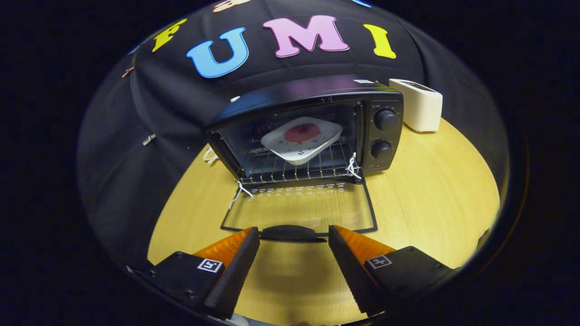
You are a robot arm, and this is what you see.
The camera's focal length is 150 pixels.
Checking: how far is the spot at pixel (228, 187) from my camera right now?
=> 363 mm
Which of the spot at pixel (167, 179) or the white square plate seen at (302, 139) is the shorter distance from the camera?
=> the white square plate seen at (302, 139)
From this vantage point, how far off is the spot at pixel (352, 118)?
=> 210 mm
